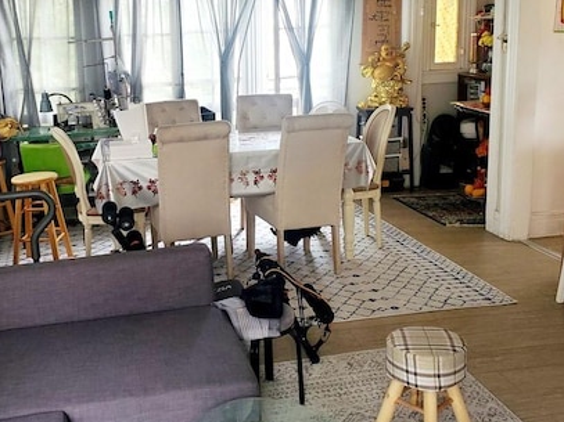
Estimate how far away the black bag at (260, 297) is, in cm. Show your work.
Edge pixels: (240, 297), (286, 297)
Real size ≈ 17.7 cm
Apparent size = 286 − 240 = 46 px
Focal length ≈ 680 px
Distance = focal length × real size / apparent size = 680 × 17.7 / 46 = 261.7 cm
